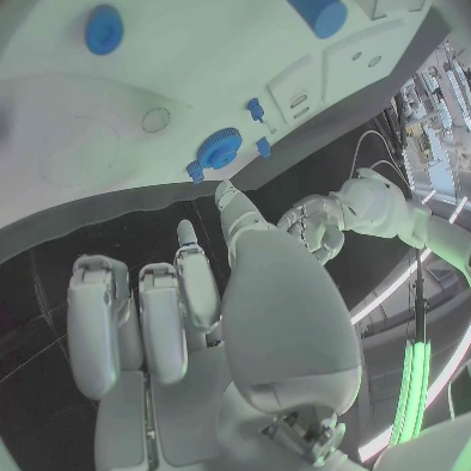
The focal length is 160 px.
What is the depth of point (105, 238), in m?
0.566
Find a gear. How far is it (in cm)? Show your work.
Pixel: (219, 151)
Opposite edges: (202, 167), (238, 131)
Size in pixels = √((238 − 202)² + (167 − 131)²) = 51 px
Physical size ≈ 5.8 cm
Distance = focal length × physical size ÷ size in pixels = 160 × 5.8 ÷ 51 = 18.2 cm
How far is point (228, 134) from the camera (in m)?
0.166
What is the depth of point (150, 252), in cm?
72.3
